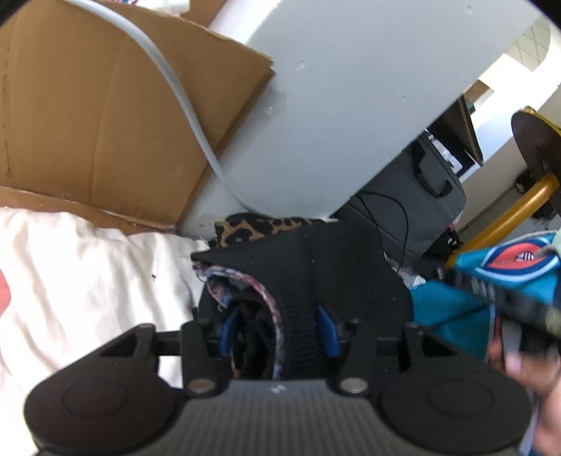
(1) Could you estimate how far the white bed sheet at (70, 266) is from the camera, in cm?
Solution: 16.0 cm.
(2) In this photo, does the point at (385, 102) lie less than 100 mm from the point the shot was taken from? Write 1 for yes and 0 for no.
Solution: 0
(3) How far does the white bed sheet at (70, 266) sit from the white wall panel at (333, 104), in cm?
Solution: 27.5 cm.
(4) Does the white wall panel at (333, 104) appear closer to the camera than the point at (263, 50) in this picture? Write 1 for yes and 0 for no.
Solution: 0
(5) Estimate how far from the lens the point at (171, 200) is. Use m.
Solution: 0.246 m.
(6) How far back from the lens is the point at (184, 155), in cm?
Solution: 20.7 cm.
